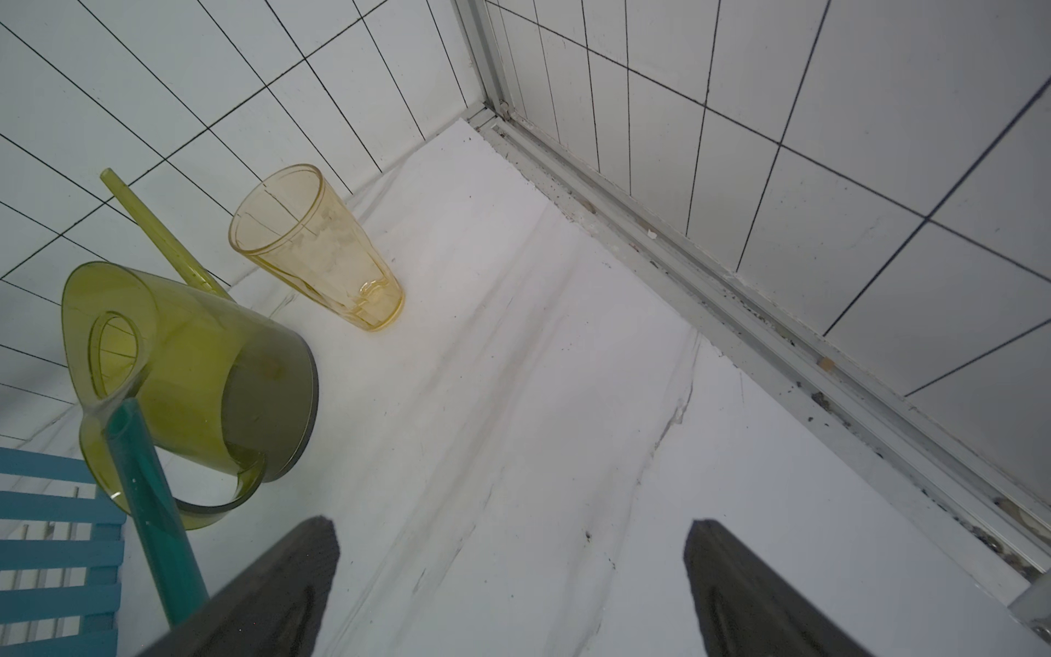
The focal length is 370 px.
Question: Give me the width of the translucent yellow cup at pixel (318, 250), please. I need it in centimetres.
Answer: About 7.3 centimetres

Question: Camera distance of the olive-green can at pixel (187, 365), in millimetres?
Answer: About 267 millimetres

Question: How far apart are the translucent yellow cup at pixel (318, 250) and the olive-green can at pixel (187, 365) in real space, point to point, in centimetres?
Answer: About 12.1 centimetres

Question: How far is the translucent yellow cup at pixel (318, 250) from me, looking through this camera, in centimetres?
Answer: About 27.9 centimetres

